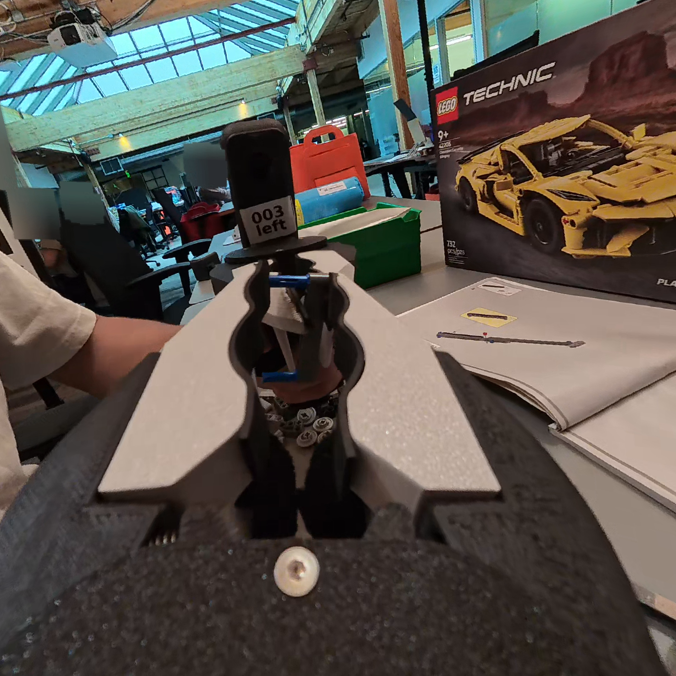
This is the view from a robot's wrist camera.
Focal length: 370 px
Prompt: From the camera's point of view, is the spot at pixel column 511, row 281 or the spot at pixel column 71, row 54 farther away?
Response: spot at pixel column 71, row 54

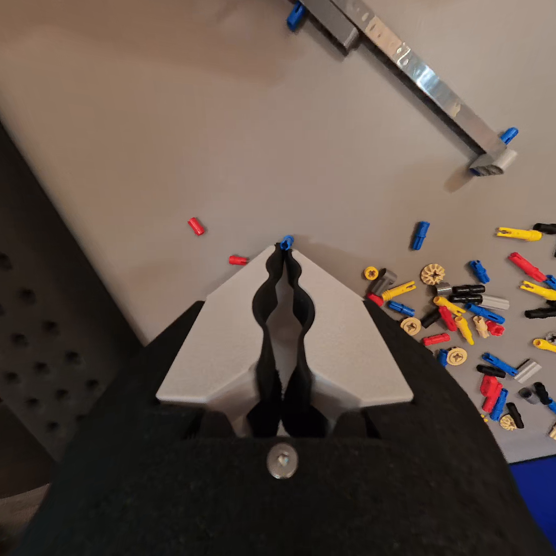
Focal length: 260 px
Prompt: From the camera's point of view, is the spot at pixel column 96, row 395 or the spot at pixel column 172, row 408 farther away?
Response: spot at pixel column 96, row 395

